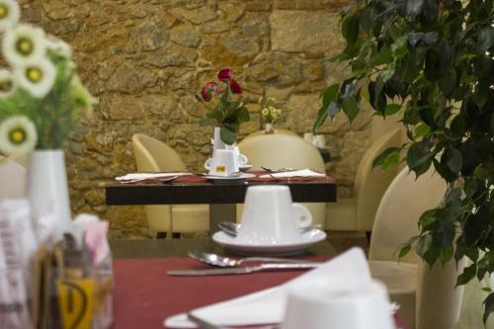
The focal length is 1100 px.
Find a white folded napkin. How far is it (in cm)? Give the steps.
Location: (278, 295)
Endpoints: (165, 325), (367, 264)
Apparent size = √((367 - 165)² + (325 - 264)²) = 211 px
Actual size ≈ 21.9 cm
Depth = focal length × actual size / apparent size = 1100 × 21.9 / 211 = 114.2 cm
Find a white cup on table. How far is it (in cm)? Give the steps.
Location: (338, 305)
Endpoints: (286, 307), (389, 305)
Apparent size = √((389 - 286)² + (307 - 305)²) = 103 px
Actual size ≈ 9.0 cm
Depth = focal length × actual size / apparent size = 1100 × 9.0 / 103 = 96.1 cm
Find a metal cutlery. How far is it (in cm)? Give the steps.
Location: (242, 270)
Endpoints: (169, 274), (321, 264)
Apparent size = √((321 - 169)² + (274 - 264)²) = 152 px
Actual size ≈ 18.9 cm
Depth = focal length × actual size / apparent size = 1100 × 18.9 / 152 = 136.8 cm
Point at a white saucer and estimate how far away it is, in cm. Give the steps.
Location: (271, 248)
Endpoints: (214, 241), (325, 237)
Apparent size = √((325 - 214)² + (241 - 237)²) = 111 px
Actual size ≈ 14.8 cm
Depth = focal length × actual size / apparent size = 1100 × 14.8 / 111 = 146.7 cm
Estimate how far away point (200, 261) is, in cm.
144.0
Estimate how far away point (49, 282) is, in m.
1.070
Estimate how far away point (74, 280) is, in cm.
106.8
